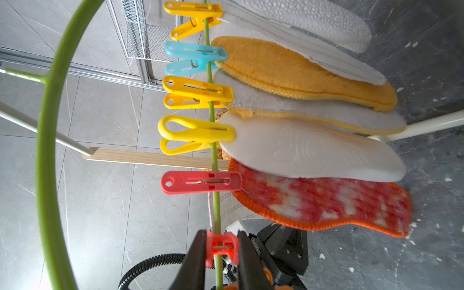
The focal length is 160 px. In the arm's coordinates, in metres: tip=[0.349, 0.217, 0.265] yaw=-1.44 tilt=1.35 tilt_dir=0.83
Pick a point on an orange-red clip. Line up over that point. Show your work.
Orange-red clip: at (222, 247)
Where the gripper would land: (455, 231)
Error right in the image ≈ -0.005 m
Error up in the image ≈ -0.005 m
Image right, in the arm's axes = (cos(yaw), sin(yaw)) = (cos(-1.44), sin(-1.44)) = (0.130, -0.991)
Image up, in the arm's axes = (-sin(yaw), cos(yaw)) = (0.991, 0.130)
Move = error right * image right + error up * image up = -0.005 * (0.130, -0.991) + (-0.005) * (0.991, 0.130) = (-0.006, 0.004) m
Goal = tip + move = (0.349, 0.217) + (-0.006, 0.004) = (0.343, 0.221) m
Distance to move = sqrt((-0.006)^2 + 0.004^2) = 0.007 m
Lined up before the move (within 0.02 m)? 0.007 < 0.02, so yes
